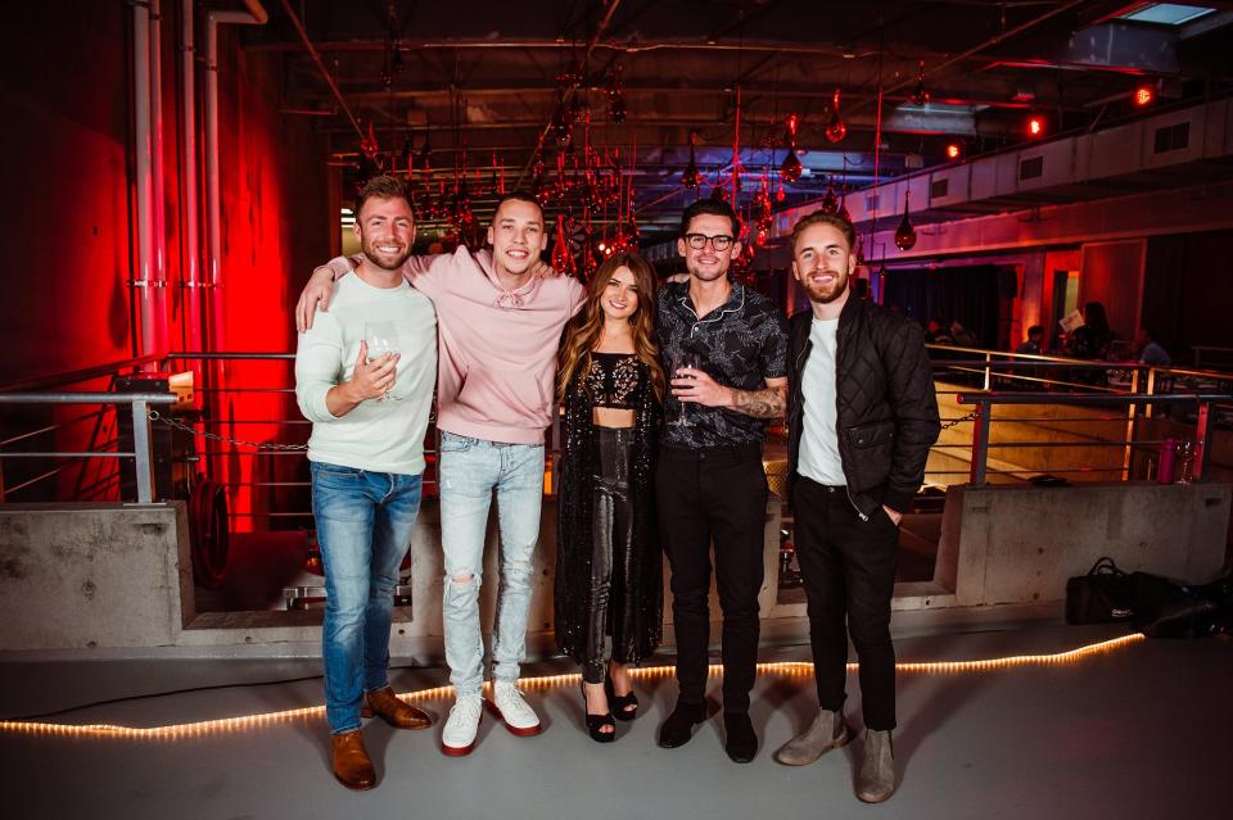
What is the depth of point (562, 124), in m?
5.828
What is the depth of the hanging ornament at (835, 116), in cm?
577.7
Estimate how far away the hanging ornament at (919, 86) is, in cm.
577.7
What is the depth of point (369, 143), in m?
7.844
